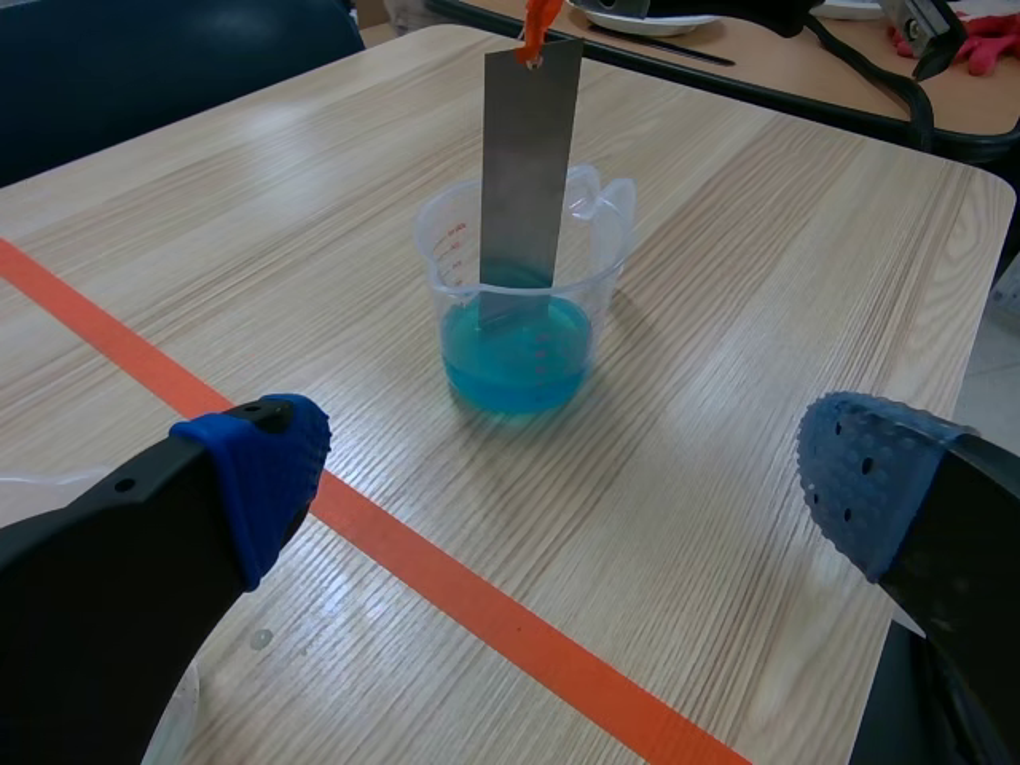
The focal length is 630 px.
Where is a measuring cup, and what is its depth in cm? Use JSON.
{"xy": [526, 359], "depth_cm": 27.4}
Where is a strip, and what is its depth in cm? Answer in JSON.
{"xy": [611, 700], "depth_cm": 22.0}
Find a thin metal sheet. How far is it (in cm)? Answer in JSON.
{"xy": [529, 102], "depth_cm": 21.6}
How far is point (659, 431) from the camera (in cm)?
30.4
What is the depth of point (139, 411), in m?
0.304
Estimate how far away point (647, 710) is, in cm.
21.8
